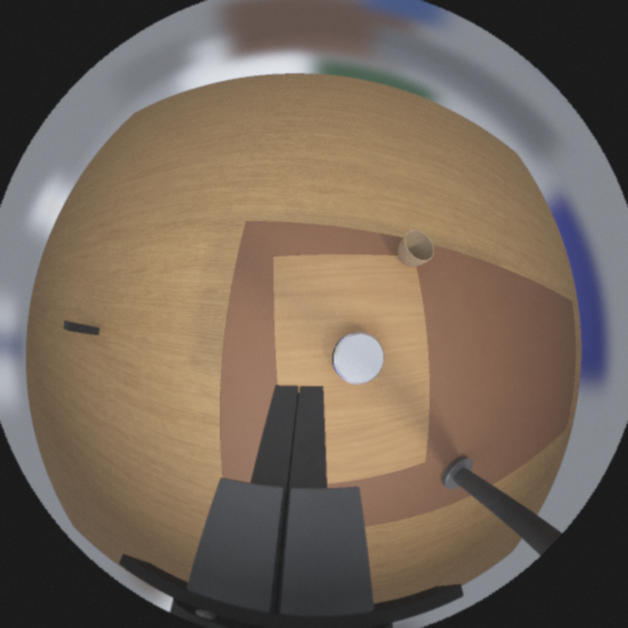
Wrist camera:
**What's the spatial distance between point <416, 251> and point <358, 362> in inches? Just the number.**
10.5

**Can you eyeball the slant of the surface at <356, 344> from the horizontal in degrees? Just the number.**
0

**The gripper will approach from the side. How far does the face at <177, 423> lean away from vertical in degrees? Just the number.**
90

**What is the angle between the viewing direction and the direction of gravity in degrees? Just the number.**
10

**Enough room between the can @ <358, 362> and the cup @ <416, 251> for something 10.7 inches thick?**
No

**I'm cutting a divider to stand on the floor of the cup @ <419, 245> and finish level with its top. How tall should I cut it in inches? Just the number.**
2.0

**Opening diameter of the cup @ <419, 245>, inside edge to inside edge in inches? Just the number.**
2.5

